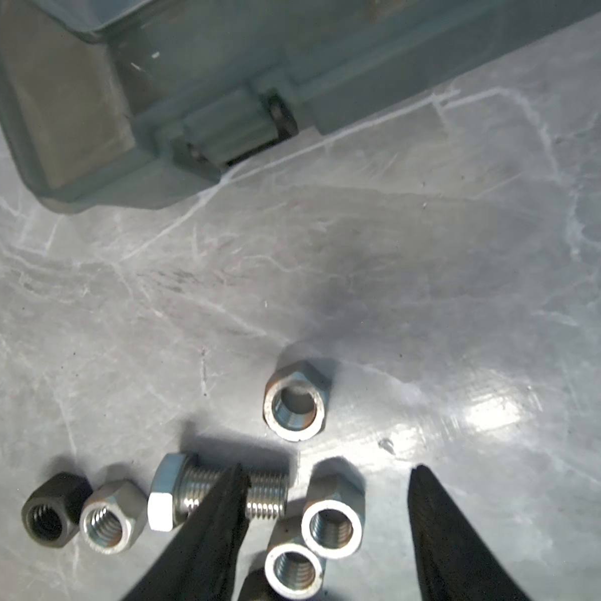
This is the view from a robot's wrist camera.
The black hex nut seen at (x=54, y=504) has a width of 0.023 metres.
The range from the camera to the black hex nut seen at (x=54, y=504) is 0.140 metres.
